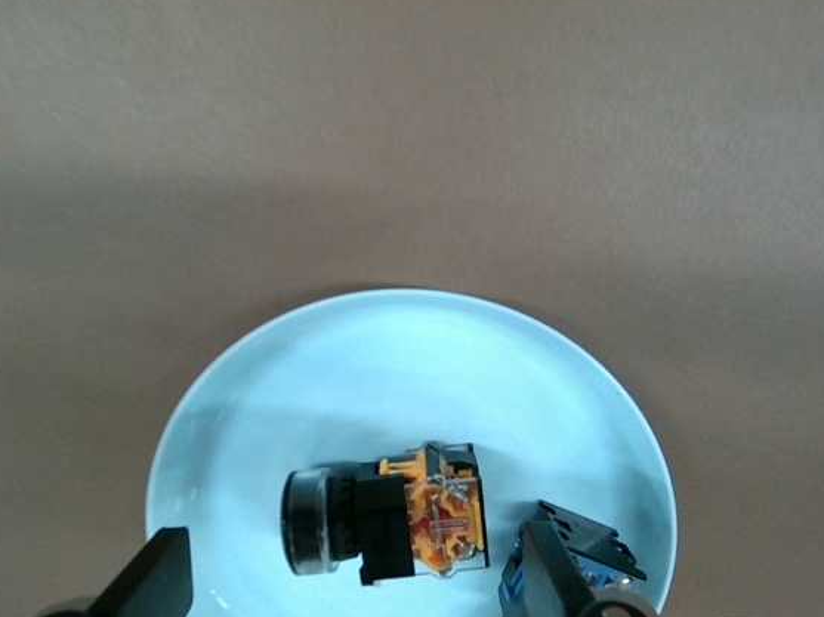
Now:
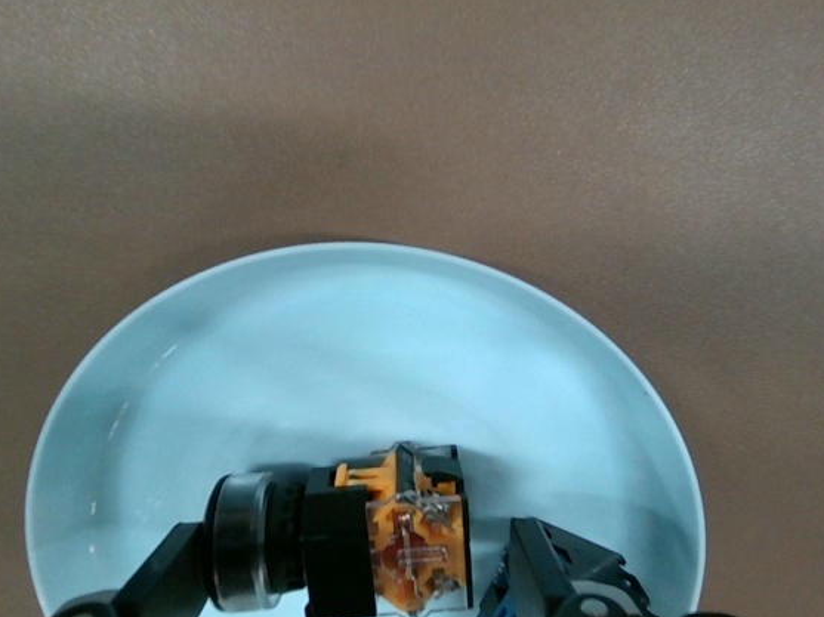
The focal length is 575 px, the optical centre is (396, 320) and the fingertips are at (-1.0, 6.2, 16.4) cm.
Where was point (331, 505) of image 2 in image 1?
[377, 488]
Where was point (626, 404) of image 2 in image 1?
[609, 408]
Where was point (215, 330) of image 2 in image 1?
[285, 360]
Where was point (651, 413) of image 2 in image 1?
[626, 412]
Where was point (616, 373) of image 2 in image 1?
[600, 384]
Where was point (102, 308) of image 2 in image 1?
[200, 346]
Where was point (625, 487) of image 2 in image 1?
[610, 472]
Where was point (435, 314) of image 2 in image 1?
[454, 340]
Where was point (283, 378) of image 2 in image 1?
[336, 393]
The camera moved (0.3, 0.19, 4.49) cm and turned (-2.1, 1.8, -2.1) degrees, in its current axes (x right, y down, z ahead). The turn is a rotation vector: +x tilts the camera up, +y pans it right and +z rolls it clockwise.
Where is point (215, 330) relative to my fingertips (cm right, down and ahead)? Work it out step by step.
Match in image 1: (285, 360)
Lens distortion: small
With the camera's turn undone = (285, 360) rotated by (2.1, -1.8, 2.1) degrees = (265, 335)
Parallax in x = 265 − 215 = 50 px
Pixels from centre = 265 − 396 = -131 px
Depth = (focal length × move right − pixels from centre × move ahead) ÷ parallax = (575 × 0.3 − (-131) × 4.49) ÷ 50 = (172.5 − (-588.19)) ÷ 50 = 760.69 ÷ 50 = 15.2 cm
Right of the camera = (x − centre x) × depth ÷ focal length = (215 − 396) × 15.2 ÷ 575 = -4.8 cm
Down from the camera = (y − centre y) × depth ÷ focal length = (330 − 320) × 15.2 ÷ 575 = 0.3 cm
Offset = (right, down, depth) − fingertips = (-4.8, 0.3, 15.2) − (-1.0, 6.2, 16.4) = (-3.8, -5.9, -1.2) cm
Between the fingers? no
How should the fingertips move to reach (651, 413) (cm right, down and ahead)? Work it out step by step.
Match in image 1: (626, 412)
Lens distortion: small
With the camera's turn undone = (626, 412) rotated by (2.1, -1.8, 2.1) degrees = (601, 397)
Parallax in x = 601 − 651 = -50 px
Pixels from centre = 601 − 396 = 205 px
Depth = (focal length × move right − pixels from centre × move ahead) ÷ parallax = (575 × 0.3 − 205 × 4.49) ÷ (-50) = (172.5 − 920.45) ÷ (-50) = -747.95 ÷ (-50) = 15.0 cm
Right of the camera = (x − centre x) × depth ÷ focal length = (651 − 396) × 15.0 ÷ 575 = 6.7 cm
Down from the camera = (y − centre y) × depth ÷ focal length = (413 − 320) × 15.0 ÷ 575 = 2.4 cm
Offset = (right, down, depth) − fingertips = (6.7, 2.4, 15.0) − (-1.0, 6.2, 16.4) = (7.7, -3.8, -1.4) cm
Between the fingers? no
